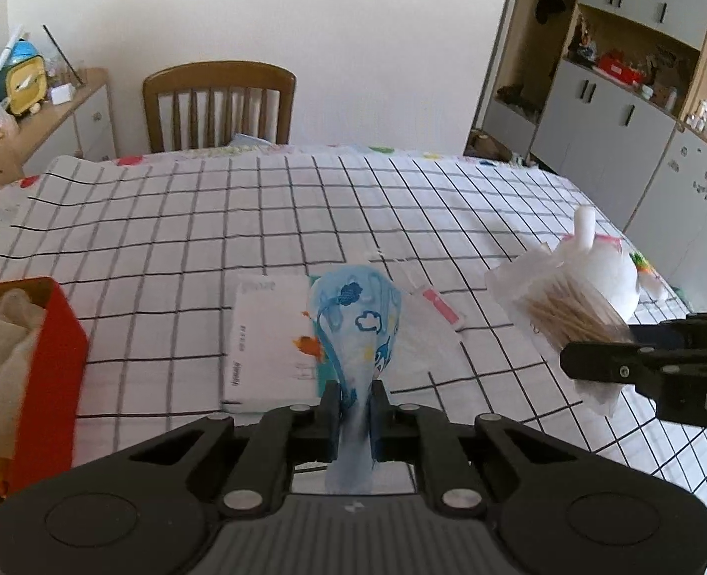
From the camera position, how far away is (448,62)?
112.4 cm

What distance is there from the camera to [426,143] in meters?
1.347

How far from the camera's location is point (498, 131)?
2751 millimetres

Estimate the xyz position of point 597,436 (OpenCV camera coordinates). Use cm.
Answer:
(21.0, 12.5, 25.1)

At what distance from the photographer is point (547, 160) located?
7.600 ft

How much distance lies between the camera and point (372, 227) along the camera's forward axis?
41.1 cm

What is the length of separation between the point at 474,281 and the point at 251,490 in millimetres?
345

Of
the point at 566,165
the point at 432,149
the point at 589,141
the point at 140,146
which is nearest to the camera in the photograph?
the point at 140,146

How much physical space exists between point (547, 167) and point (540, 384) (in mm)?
2620

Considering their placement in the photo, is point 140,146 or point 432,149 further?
point 432,149

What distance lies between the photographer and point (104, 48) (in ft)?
2.468

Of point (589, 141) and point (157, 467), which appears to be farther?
point (589, 141)

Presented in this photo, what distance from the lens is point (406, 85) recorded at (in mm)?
1156

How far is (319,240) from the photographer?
0.380 m

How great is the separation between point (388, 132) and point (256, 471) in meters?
1.359

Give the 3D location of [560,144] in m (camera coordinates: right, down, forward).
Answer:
(1.427, -0.996, 2.158)

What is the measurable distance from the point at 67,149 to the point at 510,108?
115.42 inches
